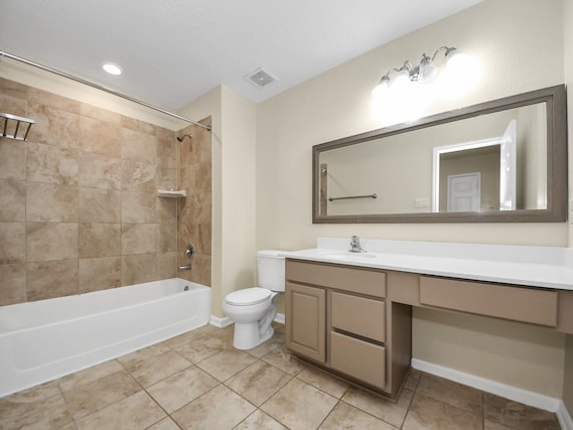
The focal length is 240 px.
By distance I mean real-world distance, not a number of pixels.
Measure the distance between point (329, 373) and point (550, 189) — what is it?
1.61 meters

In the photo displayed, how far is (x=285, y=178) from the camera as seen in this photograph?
237 cm

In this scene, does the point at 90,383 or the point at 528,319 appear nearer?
the point at 528,319

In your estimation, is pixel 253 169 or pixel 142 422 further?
pixel 253 169

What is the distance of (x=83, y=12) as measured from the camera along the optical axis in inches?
59.8

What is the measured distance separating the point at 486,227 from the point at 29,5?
3080mm

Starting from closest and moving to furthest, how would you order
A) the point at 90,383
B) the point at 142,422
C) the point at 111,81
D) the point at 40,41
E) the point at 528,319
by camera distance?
the point at 528,319 → the point at 142,422 → the point at 90,383 → the point at 40,41 → the point at 111,81

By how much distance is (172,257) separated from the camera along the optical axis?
2.80 meters

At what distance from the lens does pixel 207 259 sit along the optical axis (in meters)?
2.42

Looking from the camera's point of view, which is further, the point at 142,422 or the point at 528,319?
the point at 142,422

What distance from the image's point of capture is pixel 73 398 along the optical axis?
136cm

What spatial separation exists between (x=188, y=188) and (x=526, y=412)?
306 cm

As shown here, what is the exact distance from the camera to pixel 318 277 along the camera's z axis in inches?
59.9

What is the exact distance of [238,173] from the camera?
2.47 meters

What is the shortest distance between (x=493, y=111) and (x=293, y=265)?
154cm

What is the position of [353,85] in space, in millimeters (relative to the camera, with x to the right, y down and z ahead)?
(554, -1065, 1922)

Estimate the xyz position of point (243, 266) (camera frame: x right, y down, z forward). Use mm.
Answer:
(-456, 542, 2496)

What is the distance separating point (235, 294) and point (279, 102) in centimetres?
192

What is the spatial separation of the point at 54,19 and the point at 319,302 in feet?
8.35

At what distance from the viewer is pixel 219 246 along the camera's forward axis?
7.61 ft

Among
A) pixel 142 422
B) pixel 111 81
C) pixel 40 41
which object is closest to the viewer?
pixel 142 422

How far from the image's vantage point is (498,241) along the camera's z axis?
1.33 m

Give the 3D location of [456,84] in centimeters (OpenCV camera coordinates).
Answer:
(108, -83, 148)
